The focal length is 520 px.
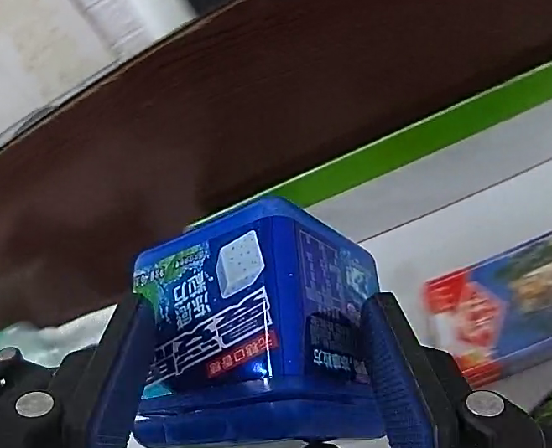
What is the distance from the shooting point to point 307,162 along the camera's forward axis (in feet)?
0.953

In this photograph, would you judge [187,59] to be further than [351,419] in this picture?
Yes

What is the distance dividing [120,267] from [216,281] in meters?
0.253

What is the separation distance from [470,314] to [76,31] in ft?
2.522

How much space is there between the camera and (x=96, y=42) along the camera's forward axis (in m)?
0.786

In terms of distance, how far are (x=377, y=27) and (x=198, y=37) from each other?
0.088 meters

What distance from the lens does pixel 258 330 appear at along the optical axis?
0.109 metres

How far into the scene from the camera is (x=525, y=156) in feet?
0.911

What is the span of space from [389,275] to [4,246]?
0.876ft

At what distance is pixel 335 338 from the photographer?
0.119 m

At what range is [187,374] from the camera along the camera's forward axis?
11.6 cm

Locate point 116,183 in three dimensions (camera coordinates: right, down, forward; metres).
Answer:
(-0.096, -0.023, 0.300)

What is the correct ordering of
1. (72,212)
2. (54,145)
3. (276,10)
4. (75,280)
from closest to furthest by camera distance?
(276,10) < (54,145) < (72,212) < (75,280)

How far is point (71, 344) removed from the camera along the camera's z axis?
0.394m

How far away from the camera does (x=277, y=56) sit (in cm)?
24.5

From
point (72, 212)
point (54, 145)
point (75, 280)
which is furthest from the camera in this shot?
point (75, 280)

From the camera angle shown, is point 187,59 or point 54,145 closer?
point 187,59

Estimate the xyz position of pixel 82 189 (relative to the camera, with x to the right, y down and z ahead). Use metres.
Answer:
(-0.119, -0.020, 0.303)

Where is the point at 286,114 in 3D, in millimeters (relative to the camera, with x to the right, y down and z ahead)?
(6, -58, 269)

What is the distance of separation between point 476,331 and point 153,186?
0.197 m

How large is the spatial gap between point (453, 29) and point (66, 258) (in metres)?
0.290

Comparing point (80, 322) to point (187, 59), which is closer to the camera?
point (187, 59)

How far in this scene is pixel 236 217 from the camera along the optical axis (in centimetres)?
12.2
